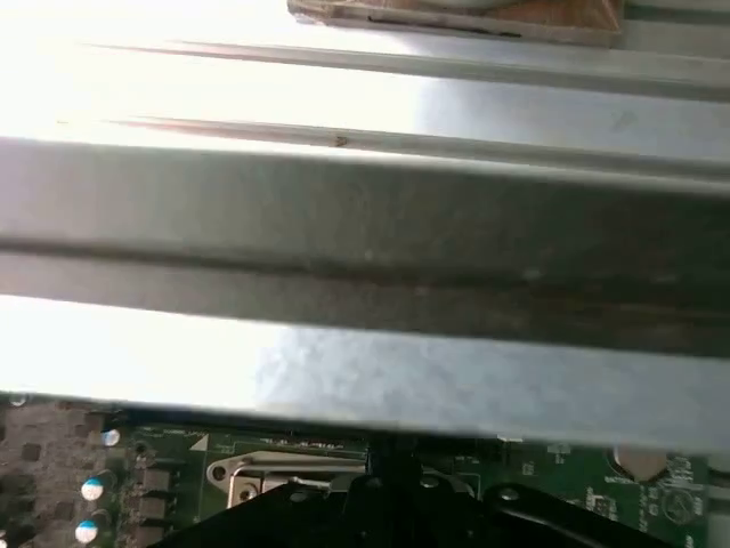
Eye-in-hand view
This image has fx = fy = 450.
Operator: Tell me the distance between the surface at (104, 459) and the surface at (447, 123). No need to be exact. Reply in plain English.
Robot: I get 8 in.
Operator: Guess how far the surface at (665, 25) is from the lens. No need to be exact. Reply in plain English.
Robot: Looks like 9 in.
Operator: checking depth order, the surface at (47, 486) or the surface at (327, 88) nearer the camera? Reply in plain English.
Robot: Should be the surface at (47, 486).
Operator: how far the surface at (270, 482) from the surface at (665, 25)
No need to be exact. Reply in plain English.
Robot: Straight line: 11 in.
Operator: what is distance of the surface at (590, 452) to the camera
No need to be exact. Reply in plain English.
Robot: Its depth is about 7 in.
